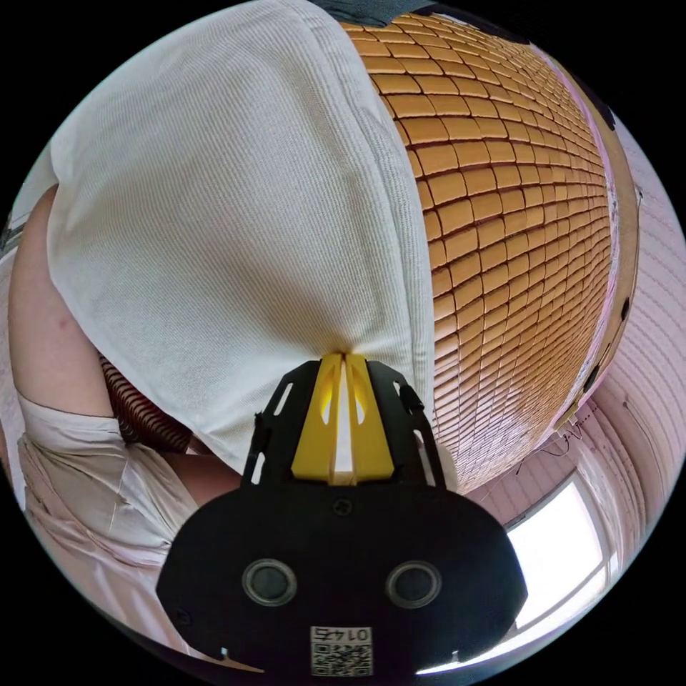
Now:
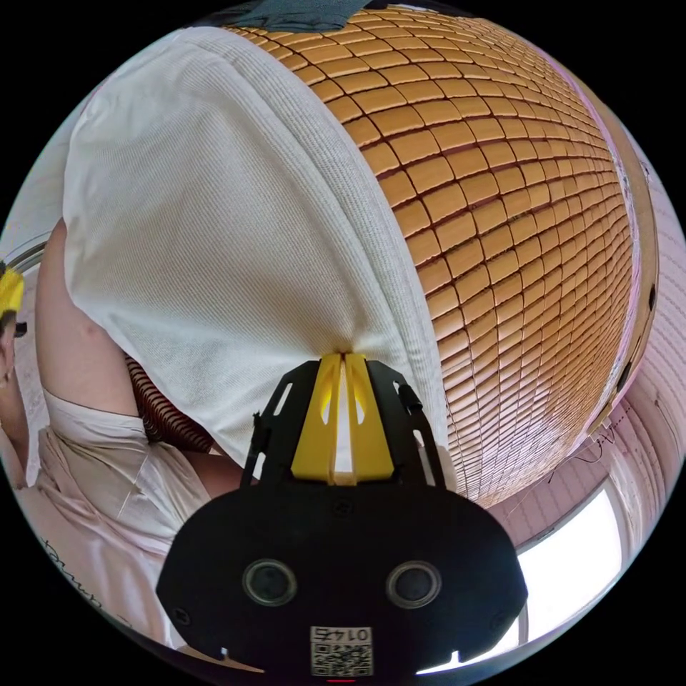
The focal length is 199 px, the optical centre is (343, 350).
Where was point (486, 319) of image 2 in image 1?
[475, 325]
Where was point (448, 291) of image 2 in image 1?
[447, 299]
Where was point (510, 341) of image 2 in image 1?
[492, 344]
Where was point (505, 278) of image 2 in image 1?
[496, 289]
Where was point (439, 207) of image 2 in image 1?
[450, 220]
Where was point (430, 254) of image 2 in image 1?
[437, 263]
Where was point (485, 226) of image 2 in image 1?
[486, 242]
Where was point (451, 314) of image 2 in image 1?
[447, 319]
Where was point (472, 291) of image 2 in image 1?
[467, 299]
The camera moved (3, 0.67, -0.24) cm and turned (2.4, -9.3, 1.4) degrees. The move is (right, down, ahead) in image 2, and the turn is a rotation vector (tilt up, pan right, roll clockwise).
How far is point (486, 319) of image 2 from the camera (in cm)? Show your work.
In image 1: (475, 325)
Lens distortion: too large to triangulate
Depth by eye ≈ 16.7 cm
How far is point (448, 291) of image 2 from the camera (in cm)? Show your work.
In image 1: (447, 299)
Lens distortion: too large to triangulate
Depth by eye ≈ 15.1 cm
